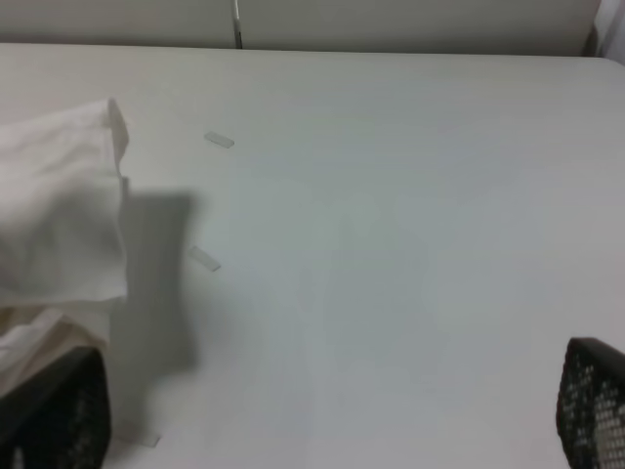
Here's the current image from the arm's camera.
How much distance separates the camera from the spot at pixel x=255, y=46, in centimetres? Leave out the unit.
68.8
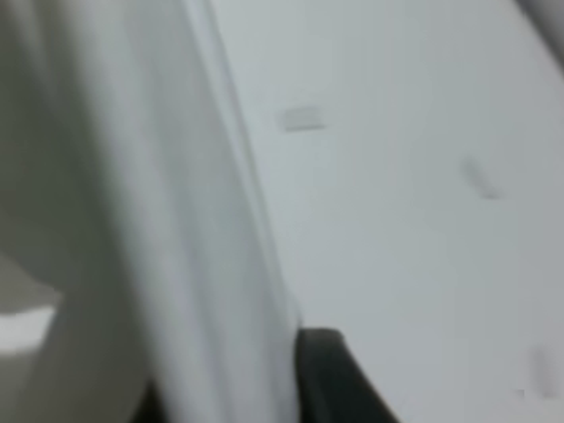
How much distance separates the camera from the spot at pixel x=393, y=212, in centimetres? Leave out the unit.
61.0
